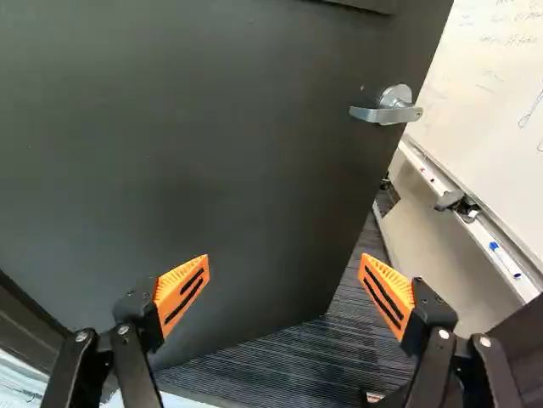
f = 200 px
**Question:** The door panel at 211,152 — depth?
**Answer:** 37.7 cm.

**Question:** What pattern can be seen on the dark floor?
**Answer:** The dark floor has a pattern of thin lines or streaks.

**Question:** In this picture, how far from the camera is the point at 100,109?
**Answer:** 28.9 cm.

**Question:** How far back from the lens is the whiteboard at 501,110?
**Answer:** 65.1 cm.

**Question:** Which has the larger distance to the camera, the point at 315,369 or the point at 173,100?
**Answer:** The point at 315,369.

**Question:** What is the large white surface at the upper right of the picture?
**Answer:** A whiteboard

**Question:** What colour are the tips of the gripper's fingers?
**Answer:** The gripper's fingertips are orange.

